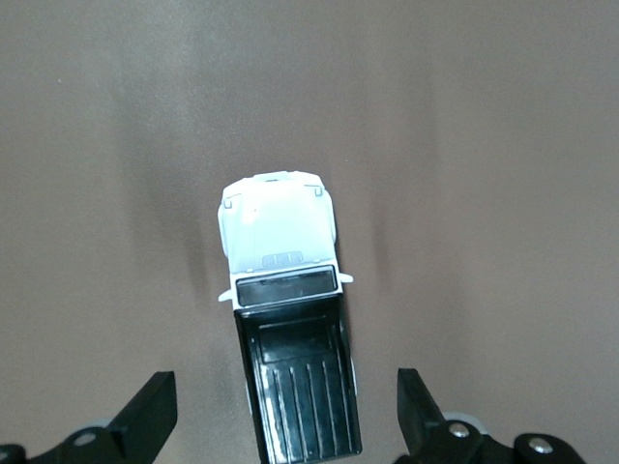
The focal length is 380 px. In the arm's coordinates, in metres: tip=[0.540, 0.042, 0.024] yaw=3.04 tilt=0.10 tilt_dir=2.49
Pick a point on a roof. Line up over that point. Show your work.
Roof: pixel (286, 288)
Spot straight below the gripper: (288, 377)
Offset right in the picture ≈ 0.001 m
Offset up in the picture ≈ 0.042 m
Picture right, in the arm's axes = (cos(yaw), sin(yaw)) = (cos(3.04), sin(3.04)) = (-0.995, 0.101)
Picture up, in the arm's axes = (-sin(yaw), cos(yaw)) = (-0.101, -0.995)
Move = offset right · picture right + offset up · picture up = 0.001 · (-0.995, 0.101) + 0.042 · (-0.101, -0.995) = (-0.005, -0.042) m
Target = tip + move = (0.540, 0.042) + (-0.005, -0.042) = (0.535, 0.000) m
Length of the move = √((-0.005)² + (-0.042)²) = 0.042 m
Lined up to begin with (within 0.02 m)? 0.042 ≥ 0.02, so no
